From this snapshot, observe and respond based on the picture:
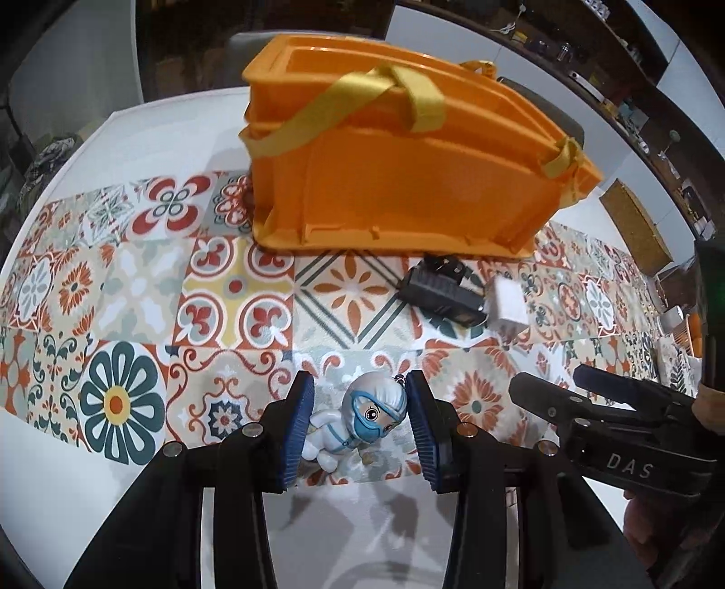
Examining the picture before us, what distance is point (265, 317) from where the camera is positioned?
0.195m

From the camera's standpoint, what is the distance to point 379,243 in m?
0.228

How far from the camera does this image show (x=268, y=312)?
0.198 meters

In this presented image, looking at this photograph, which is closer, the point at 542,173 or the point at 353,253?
the point at 542,173

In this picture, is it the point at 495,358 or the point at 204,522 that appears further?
the point at 495,358

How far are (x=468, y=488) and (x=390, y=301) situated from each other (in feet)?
0.581

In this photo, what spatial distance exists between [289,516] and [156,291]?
196 millimetres

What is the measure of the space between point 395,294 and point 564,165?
17.4 centimetres

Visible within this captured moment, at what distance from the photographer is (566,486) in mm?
47

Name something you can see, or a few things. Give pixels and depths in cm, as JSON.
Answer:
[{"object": "figurine keychain", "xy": [358, 422], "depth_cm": 10.2}, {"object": "tablecloth", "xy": [136, 290], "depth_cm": 17.9}]

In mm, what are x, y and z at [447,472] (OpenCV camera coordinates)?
(24, 44, 63)

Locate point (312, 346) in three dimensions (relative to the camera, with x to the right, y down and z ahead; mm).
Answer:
(-33, 27, 193)

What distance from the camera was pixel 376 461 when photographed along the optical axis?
16.6cm

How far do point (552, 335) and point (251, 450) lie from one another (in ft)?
0.981

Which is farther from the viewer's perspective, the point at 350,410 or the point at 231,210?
the point at 231,210

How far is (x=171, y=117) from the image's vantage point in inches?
11.99

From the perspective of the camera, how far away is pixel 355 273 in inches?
9.00

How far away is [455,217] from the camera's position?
224mm
